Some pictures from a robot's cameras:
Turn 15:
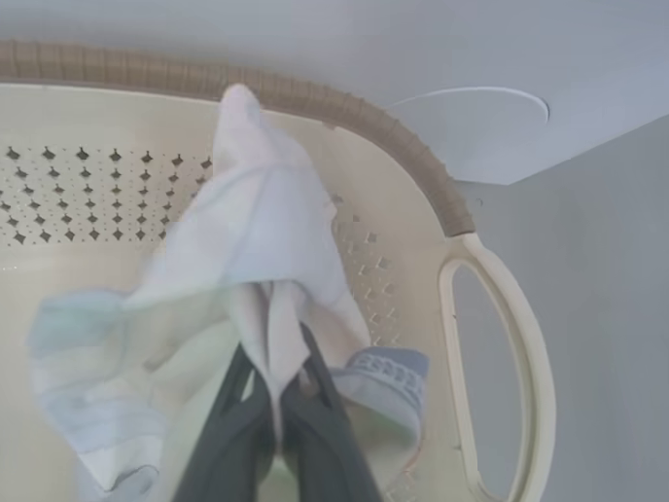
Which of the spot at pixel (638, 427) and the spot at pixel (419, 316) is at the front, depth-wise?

the spot at pixel (419, 316)

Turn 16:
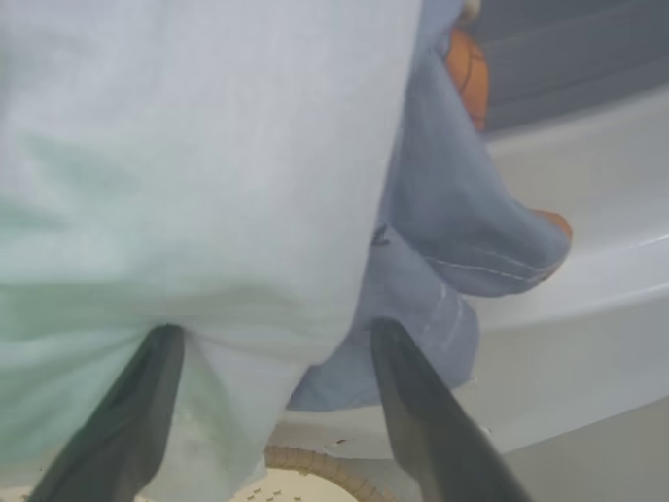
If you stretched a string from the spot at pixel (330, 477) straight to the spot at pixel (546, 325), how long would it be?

13.0 cm

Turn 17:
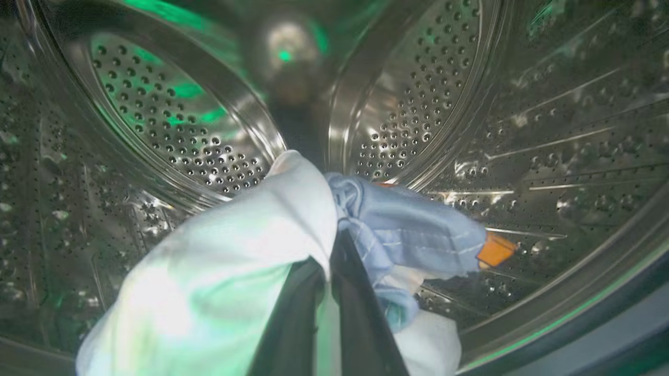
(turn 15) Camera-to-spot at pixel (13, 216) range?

19.1 cm

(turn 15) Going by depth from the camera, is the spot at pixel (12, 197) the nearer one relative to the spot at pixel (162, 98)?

no

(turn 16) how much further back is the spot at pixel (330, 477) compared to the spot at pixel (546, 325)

6.3 cm

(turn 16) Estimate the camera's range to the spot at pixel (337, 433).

28.7 cm

